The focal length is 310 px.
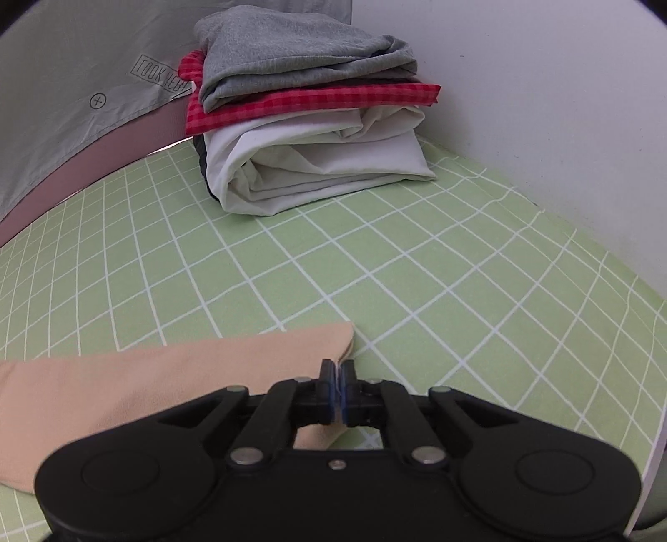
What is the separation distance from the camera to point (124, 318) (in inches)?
7.80

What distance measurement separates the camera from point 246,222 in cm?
27.1

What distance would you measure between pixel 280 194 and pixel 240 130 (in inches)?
2.91

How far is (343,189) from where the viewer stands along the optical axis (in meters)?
0.297

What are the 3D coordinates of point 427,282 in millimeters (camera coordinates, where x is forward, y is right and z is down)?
(226, 64, -6)

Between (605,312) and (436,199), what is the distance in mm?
205

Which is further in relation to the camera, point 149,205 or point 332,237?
point 149,205

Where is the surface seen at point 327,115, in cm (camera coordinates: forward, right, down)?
(26.1, -1.2, -16.4)

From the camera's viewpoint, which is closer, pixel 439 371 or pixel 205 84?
pixel 439 371

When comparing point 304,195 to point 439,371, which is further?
point 304,195

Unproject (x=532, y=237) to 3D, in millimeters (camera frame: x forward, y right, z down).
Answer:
(264, 190, -51)

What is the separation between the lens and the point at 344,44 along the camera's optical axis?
0.225 m

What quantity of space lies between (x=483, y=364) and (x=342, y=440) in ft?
0.336

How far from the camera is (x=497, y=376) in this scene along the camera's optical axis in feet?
0.573

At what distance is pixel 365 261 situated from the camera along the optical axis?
0.239m

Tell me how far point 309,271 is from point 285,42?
221 millimetres

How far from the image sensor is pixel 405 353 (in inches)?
7.37

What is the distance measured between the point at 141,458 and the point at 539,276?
0.941ft

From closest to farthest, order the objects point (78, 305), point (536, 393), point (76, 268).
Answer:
point (536, 393) → point (78, 305) → point (76, 268)

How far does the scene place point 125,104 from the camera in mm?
339

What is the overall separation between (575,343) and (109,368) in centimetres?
34.3

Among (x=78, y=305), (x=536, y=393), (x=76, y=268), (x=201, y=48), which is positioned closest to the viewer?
(x=536, y=393)

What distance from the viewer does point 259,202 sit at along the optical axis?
0.893ft
